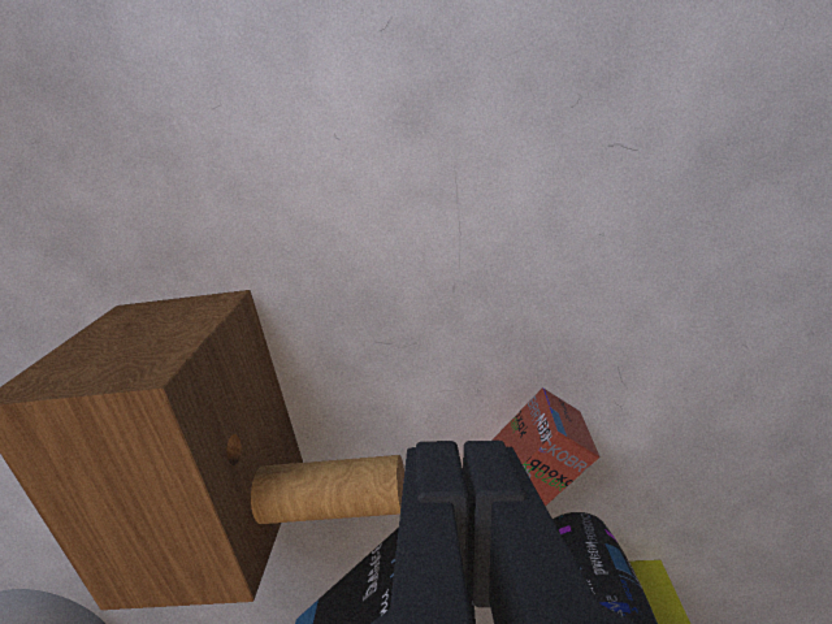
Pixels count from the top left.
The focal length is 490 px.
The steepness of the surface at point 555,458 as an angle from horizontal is 0 degrees.
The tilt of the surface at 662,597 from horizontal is 90 degrees.
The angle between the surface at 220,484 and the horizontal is 90 degrees.
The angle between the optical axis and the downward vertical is 25 degrees.
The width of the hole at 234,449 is 1.3 centimetres.
